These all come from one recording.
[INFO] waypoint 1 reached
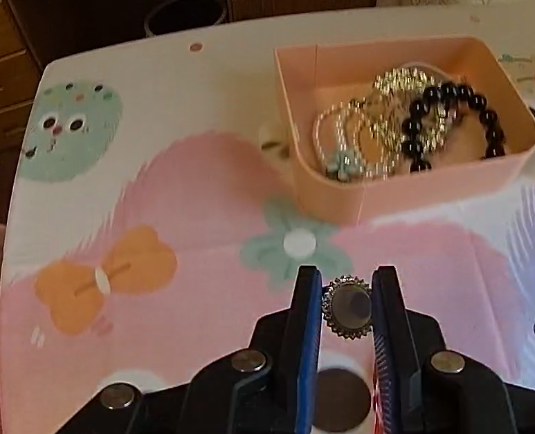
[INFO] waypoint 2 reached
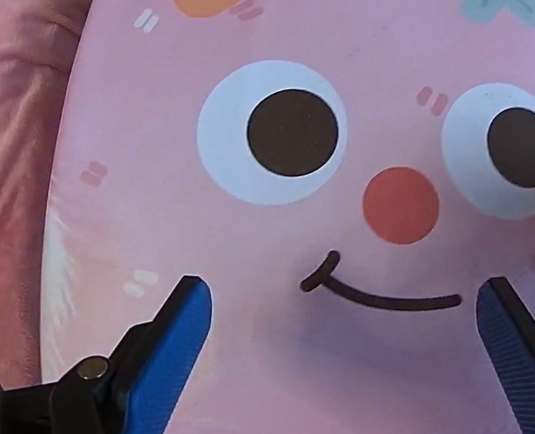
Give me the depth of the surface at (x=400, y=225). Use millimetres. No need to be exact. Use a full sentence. Looking through the camera, the surface at (x=400, y=225) is about 178 millimetres away.
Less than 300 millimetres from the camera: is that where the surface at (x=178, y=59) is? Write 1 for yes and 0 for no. 1
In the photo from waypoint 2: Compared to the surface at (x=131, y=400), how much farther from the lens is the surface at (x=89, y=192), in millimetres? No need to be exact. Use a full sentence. Behind the surface at (x=131, y=400), at a greater camera distance, sits the surface at (x=89, y=192), by 117 millimetres.
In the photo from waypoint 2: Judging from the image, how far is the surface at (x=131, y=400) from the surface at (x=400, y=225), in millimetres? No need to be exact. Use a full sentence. Between the surface at (x=131, y=400) and the surface at (x=400, y=225), the distance is 136 millimetres.
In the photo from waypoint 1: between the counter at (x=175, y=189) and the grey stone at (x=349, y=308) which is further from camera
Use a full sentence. Of the two, the counter at (x=175, y=189) and the grey stone at (x=349, y=308), the farther is the counter.
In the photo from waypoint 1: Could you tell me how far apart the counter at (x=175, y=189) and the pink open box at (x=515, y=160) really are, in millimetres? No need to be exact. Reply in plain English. Straight-line distance, the counter at (x=175, y=189) to the pink open box at (x=515, y=160): 239 millimetres.
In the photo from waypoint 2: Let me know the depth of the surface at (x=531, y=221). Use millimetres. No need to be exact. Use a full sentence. Looking through the camera, the surface at (x=531, y=221) is about 171 millimetres away.
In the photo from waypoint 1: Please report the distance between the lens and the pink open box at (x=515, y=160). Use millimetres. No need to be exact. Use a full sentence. Along the camera's viewing axis, the pink open box at (x=515, y=160) is 245 millimetres out.
